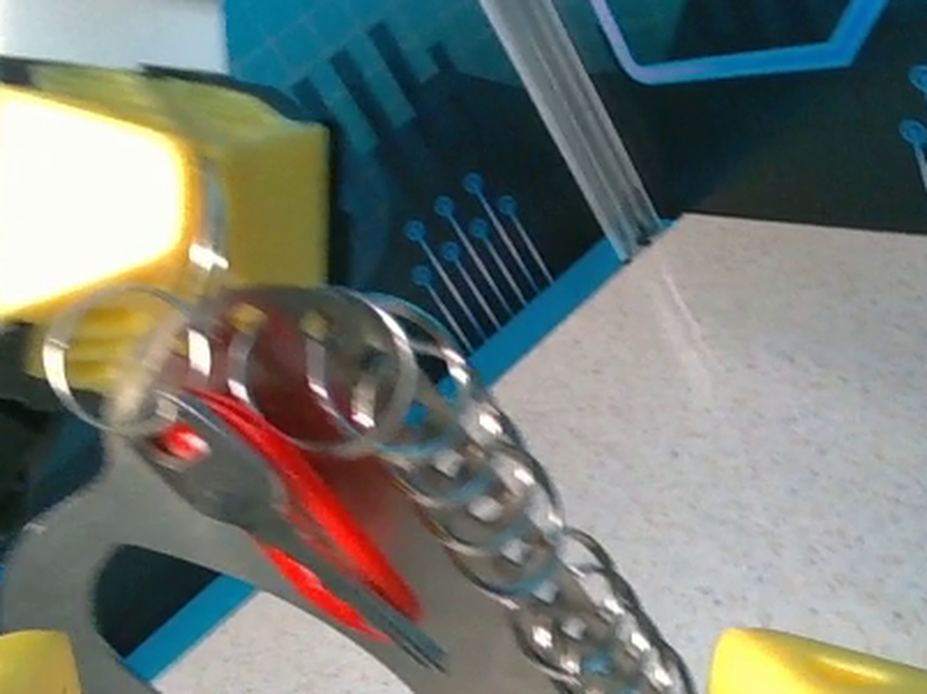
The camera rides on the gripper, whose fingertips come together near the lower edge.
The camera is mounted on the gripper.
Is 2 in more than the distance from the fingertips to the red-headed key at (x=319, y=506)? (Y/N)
Y.
